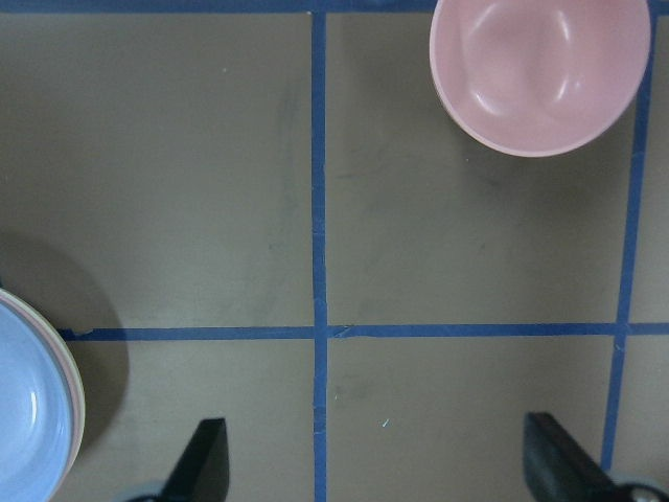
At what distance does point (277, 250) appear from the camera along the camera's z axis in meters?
0.37

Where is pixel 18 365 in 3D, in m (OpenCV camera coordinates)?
(-0.243, 0.087, 0.369)

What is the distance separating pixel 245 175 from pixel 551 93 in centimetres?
22.4

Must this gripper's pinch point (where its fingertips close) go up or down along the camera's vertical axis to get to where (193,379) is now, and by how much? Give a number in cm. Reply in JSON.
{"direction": "down", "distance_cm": 4.3}

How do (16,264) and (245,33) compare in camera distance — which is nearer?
(245,33)

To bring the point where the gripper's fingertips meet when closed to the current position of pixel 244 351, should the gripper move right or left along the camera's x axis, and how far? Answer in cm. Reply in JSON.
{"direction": "left", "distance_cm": 8.4}

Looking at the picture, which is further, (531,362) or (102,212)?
(531,362)

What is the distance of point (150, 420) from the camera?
0.39 metres

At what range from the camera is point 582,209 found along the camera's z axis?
365 mm

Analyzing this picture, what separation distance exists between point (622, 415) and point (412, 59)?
1.074ft

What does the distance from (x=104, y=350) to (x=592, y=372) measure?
1.260ft

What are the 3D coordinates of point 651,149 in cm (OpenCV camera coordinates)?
(23.4, -7.6, 35.9)

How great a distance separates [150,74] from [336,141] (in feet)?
0.46

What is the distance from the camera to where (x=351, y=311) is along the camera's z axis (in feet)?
1.23

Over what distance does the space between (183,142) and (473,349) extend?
0.27 meters

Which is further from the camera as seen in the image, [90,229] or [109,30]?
[90,229]

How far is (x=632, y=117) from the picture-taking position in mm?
355

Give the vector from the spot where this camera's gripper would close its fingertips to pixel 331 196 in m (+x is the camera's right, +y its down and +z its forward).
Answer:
(-0.015, -0.098, 0.200)

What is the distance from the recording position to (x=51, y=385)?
0.36m

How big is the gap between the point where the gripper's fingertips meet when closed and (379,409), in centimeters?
23.9

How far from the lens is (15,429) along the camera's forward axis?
37.9 centimetres

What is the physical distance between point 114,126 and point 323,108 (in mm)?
150

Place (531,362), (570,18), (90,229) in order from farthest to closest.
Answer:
(531,362) → (90,229) → (570,18)

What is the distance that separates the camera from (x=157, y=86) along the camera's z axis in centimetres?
34.4

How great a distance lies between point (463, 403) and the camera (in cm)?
38.8

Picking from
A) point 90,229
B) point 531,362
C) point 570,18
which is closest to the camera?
point 570,18

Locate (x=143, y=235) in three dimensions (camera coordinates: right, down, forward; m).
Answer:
(-0.144, -0.011, 0.362)
